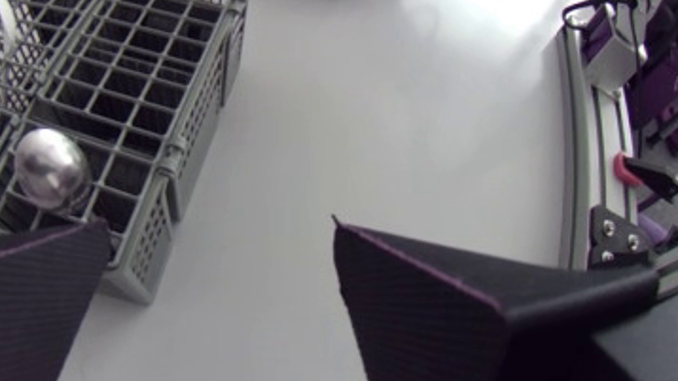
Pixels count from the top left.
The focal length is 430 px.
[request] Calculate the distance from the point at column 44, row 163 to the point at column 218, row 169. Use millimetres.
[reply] 177 millimetres.
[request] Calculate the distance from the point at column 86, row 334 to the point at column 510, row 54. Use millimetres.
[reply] 486 millimetres.
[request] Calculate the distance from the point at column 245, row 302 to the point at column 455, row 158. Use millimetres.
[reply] 211 millimetres.
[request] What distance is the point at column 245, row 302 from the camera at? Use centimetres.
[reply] 27.1 centimetres.
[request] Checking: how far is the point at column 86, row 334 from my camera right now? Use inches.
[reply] 9.0 inches.
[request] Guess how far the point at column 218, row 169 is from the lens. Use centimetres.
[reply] 30.1 centimetres.
